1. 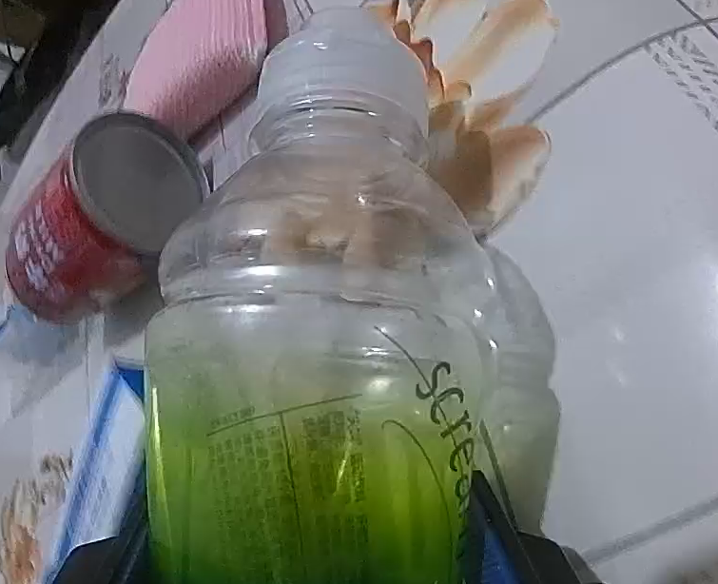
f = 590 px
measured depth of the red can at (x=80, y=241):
7 in
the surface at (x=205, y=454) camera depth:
4 in
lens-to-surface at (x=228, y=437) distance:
4 in
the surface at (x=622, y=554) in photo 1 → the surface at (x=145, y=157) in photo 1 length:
8 in
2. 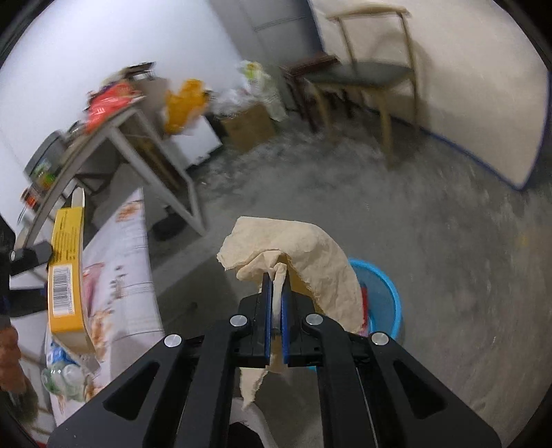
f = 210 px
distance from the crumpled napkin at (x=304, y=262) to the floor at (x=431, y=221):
28 in
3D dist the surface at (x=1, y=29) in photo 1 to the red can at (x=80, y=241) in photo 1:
64 in
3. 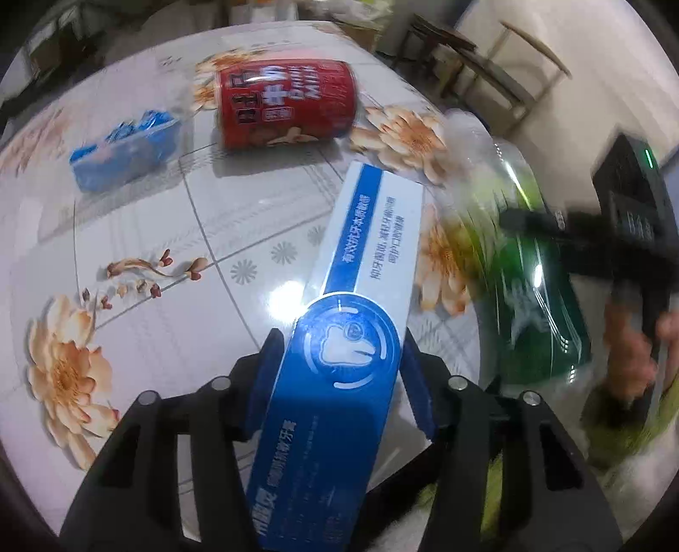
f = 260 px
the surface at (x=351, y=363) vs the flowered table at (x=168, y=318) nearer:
The surface at (x=351, y=363)
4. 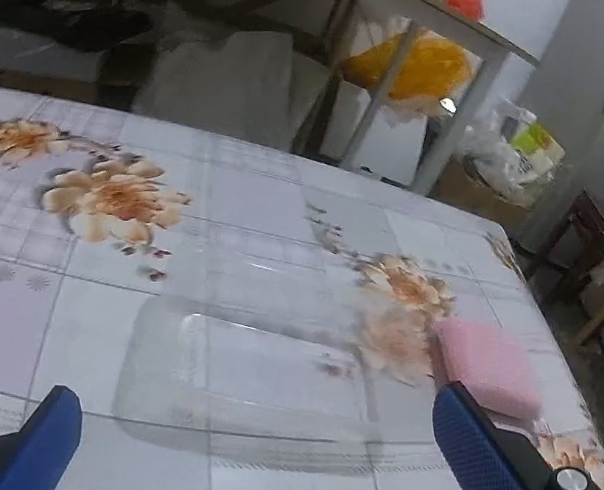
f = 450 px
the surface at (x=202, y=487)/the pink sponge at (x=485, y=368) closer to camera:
The surface at (x=202, y=487)
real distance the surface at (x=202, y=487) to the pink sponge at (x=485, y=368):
9 in
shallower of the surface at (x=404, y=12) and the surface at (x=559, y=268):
The surface at (x=404, y=12)
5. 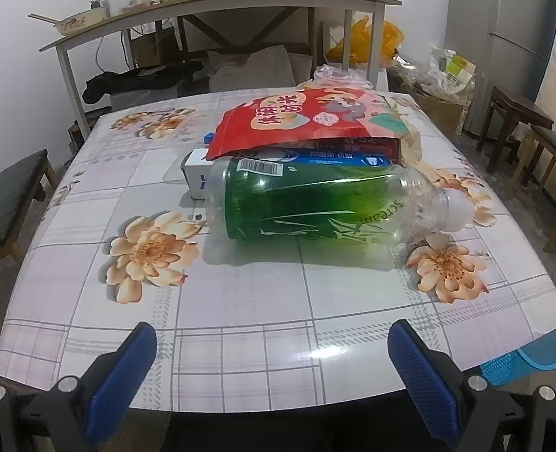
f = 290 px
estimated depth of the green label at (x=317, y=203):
8 in
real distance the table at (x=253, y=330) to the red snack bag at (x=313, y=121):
8 in
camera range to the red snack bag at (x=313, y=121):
11 in
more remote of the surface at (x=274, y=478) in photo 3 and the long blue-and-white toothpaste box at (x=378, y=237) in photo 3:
The long blue-and-white toothpaste box at (x=378, y=237) in photo 3
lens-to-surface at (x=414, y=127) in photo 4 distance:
64 in
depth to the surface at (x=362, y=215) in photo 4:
19 in
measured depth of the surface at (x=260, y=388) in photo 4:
10 in
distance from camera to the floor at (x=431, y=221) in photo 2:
24 in
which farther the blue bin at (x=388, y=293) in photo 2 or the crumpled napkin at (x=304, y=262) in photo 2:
The blue bin
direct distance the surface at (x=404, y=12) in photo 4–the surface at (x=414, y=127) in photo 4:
39 in
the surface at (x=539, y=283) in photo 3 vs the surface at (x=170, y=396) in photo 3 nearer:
The surface at (x=170, y=396) in photo 3
